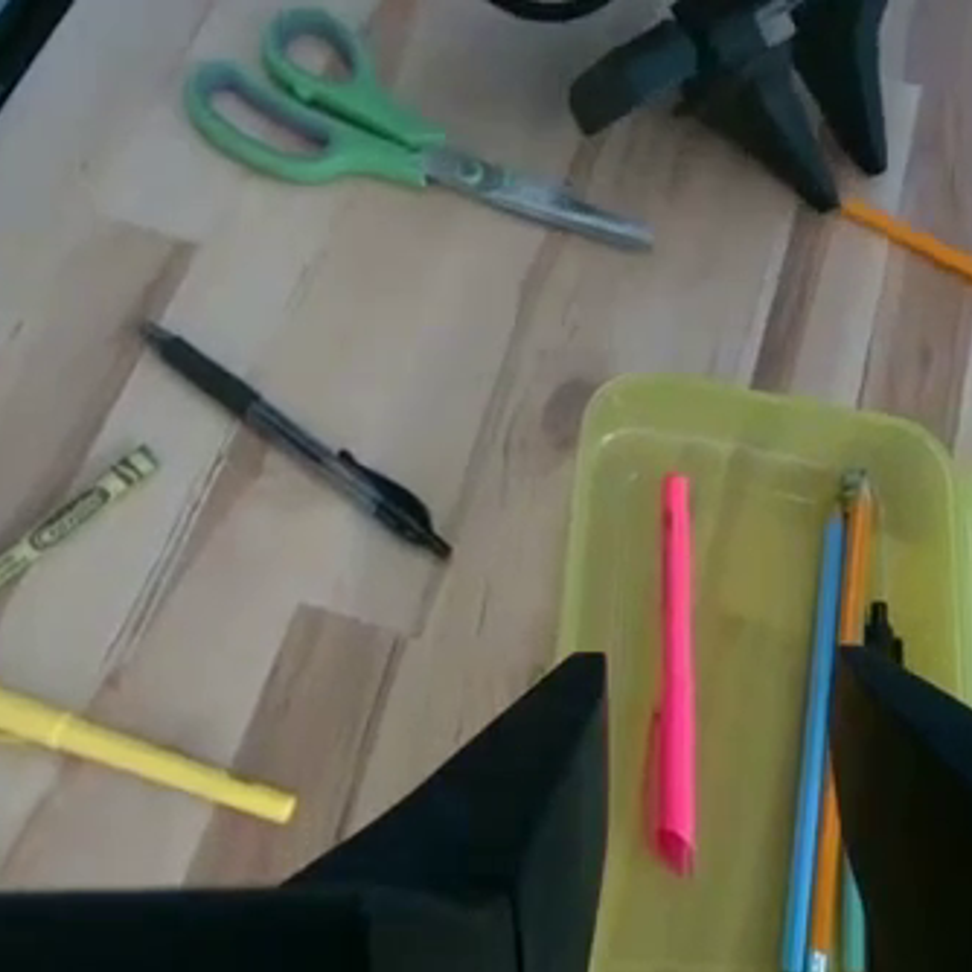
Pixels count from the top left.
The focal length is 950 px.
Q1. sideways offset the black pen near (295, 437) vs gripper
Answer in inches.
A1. Looks like 5.1 inches to the left.

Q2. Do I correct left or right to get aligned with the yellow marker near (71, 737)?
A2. I'm going with left.

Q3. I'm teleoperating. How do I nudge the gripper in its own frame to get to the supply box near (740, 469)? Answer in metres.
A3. The hand-frame displacement from the fingertips to the supply box near (740, 469) is 0.033 metres to the right, 0.052 metres down and 0.250 metres forward.

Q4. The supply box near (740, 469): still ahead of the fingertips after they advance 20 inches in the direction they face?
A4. No.

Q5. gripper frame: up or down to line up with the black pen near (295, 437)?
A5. In gripper coordinates, pointing straight at the black pen near (295, 437) requires the gripper to move down.

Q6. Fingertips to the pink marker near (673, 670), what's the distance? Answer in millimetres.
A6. About 213 millimetres from the pink marker near (673, 670).

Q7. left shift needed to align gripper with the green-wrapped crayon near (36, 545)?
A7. Yes.

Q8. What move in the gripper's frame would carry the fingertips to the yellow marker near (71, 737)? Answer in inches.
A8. The fingertips will meet the yellow marker near (71, 737) after a gripper-frame move of 7.2 inches to the left, 4.3 inches down and 6.0 inches forward.

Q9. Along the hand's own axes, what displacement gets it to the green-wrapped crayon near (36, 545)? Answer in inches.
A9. It's 8.1 inches to the left, 2.4 inches down and 7.5 inches forward.

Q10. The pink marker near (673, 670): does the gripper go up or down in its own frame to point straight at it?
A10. In the gripper's frame, the vertical direction toward the pink marker near (673, 670) is down.

